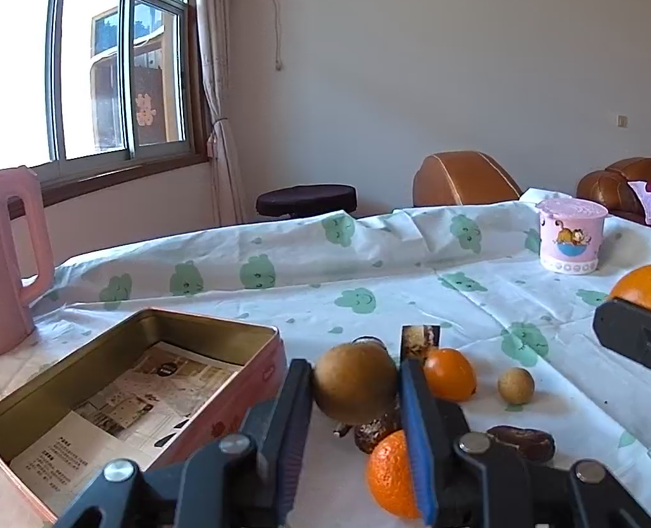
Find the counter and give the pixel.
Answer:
(493, 283)

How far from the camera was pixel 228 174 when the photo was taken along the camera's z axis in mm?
2378

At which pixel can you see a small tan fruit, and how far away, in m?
(515, 386), 0.227 m

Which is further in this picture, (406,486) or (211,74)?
(211,74)

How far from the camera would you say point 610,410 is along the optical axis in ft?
0.653

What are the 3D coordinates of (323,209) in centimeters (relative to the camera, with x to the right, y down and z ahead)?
(-1.4, -30.7, 217.6)

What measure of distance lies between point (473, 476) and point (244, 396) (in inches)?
7.06

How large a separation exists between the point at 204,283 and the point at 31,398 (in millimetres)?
274

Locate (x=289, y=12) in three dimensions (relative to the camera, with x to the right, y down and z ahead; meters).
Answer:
(-0.286, -1.753, 2.290)

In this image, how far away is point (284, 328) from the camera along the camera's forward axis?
1.207 ft

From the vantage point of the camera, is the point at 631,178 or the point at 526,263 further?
the point at 631,178

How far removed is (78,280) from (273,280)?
0.272 m

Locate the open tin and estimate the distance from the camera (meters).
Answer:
(265, 346), 0.252 meters

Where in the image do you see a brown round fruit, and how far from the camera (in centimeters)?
(355, 382), 10.7 centimeters

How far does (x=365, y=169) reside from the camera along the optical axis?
2564 mm

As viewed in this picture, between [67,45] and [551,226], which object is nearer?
[551,226]

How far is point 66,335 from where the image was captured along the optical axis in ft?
1.220

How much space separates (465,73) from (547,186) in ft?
3.211

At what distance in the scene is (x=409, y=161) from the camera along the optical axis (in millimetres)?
2503

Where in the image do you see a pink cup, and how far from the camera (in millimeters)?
[570, 236], 415 millimeters

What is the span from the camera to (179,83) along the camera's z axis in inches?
82.58

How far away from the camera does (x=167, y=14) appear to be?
190.8 cm
